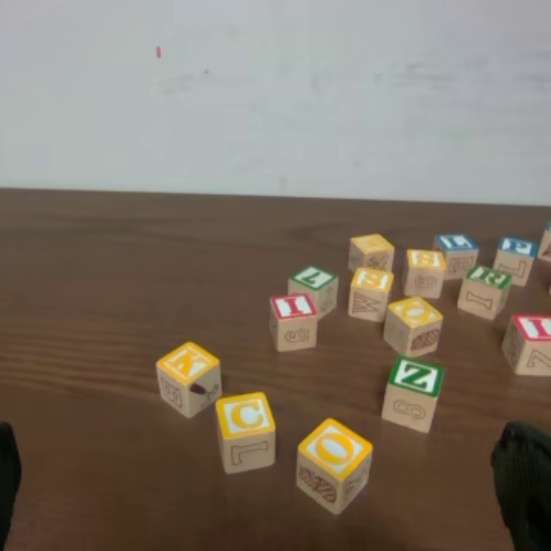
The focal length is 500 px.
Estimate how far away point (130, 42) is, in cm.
55.3
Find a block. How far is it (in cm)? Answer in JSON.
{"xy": [334, 450], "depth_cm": 25.7}
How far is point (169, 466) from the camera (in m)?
0.286
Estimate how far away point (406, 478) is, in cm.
27.6
